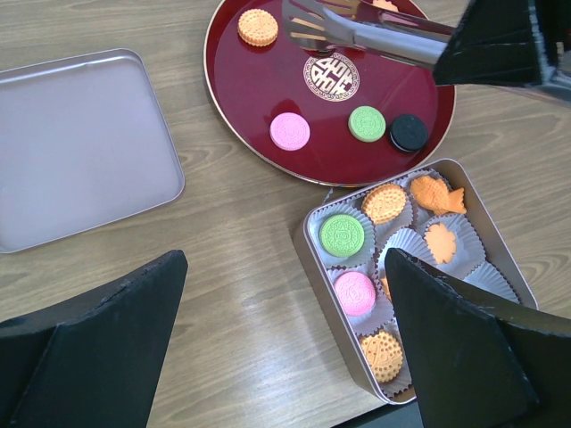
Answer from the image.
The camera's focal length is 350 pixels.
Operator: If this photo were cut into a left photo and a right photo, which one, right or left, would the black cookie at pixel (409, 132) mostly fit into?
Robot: right
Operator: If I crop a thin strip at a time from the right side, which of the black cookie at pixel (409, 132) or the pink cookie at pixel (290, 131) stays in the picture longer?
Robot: the pink cookie
